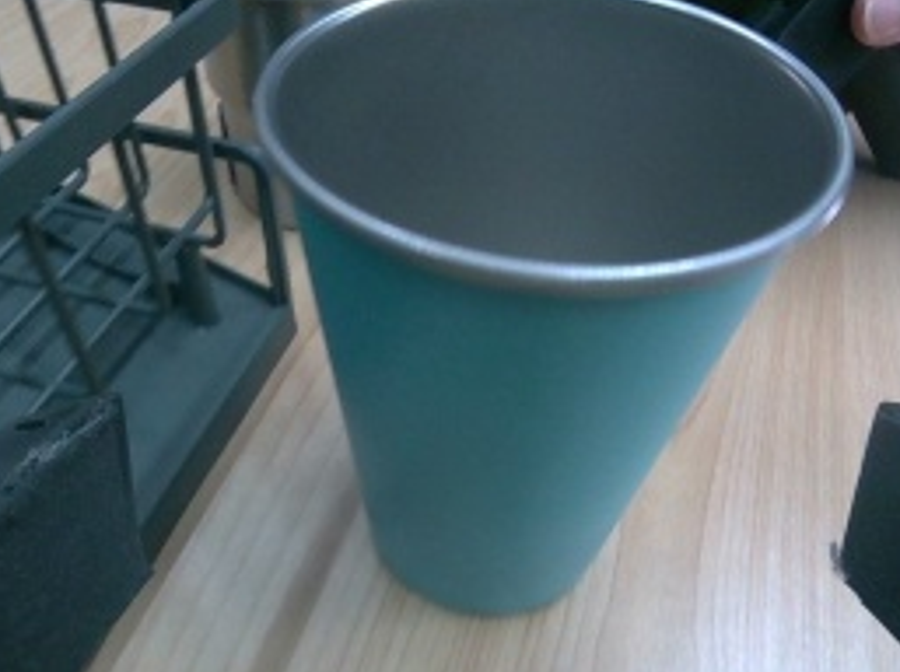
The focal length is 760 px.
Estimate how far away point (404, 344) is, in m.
0.107
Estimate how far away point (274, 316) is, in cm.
22.3
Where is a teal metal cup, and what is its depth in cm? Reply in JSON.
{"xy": [562, 155], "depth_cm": 15.0}
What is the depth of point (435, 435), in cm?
12.2
